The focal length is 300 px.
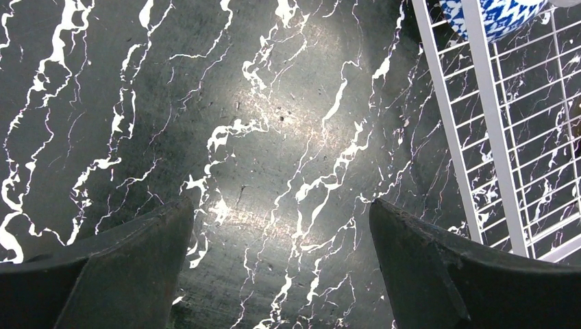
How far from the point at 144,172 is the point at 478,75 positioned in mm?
309

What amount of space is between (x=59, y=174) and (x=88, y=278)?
0.246 metres

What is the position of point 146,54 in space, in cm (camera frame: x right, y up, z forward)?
(-12.4, 10.2, 26.4)

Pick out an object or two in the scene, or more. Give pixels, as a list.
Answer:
- rack (479,116)

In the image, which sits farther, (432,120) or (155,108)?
(432,120)

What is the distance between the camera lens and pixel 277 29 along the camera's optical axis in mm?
291

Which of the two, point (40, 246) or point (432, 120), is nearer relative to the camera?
point (40, 246)

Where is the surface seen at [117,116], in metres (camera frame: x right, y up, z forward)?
(-0.151, 0.046, 0.265)

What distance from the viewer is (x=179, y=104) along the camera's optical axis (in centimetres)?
27.8

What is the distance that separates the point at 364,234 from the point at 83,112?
315mm

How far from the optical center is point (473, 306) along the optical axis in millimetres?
68

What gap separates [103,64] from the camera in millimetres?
256

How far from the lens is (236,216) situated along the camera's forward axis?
12.13 inches

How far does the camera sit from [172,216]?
12.1 cm

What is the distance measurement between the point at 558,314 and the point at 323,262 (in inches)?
11.97

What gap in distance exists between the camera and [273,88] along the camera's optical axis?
0.298 metres

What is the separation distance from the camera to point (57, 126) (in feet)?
0.835

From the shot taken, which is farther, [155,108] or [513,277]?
[155,108]
